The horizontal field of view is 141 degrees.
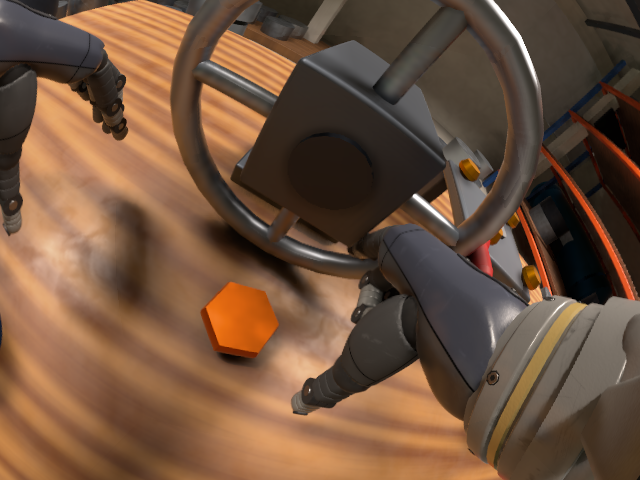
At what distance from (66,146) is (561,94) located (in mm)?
7157

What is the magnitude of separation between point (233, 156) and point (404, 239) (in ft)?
0.927

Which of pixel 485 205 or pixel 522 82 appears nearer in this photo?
pixel 522 82

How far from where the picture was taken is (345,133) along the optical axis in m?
0.133

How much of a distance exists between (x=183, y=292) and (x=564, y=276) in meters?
5.493

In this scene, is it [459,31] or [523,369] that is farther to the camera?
[459,31]

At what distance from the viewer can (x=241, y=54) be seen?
50.3 cm

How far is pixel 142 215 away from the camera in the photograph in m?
0.222

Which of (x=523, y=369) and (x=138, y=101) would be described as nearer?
(x=523, y=369)

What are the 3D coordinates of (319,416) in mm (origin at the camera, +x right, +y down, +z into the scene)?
(0, 172, 214)

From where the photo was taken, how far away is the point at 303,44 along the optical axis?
3.125m

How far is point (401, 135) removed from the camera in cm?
12.5

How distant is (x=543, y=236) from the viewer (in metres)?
3.164

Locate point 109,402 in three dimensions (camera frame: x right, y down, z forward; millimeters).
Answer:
(-166, 128, 128)

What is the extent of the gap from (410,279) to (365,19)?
20.755 ft

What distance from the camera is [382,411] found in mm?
248

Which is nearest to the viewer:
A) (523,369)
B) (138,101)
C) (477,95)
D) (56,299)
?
(523,369)

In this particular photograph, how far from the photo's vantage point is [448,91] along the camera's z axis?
483.4cm

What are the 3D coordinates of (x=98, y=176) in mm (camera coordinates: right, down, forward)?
(-244, -70, 208)

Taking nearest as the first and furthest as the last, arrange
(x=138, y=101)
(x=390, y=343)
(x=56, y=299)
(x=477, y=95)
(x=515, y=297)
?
(x=515, y=297), (x=390, y=343), (x=56, y=299), (x=138, y=101), (x=477, y=95)

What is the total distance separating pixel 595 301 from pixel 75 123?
4.063 meters

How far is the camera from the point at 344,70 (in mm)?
127

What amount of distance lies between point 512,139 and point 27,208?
42.3 centimetres
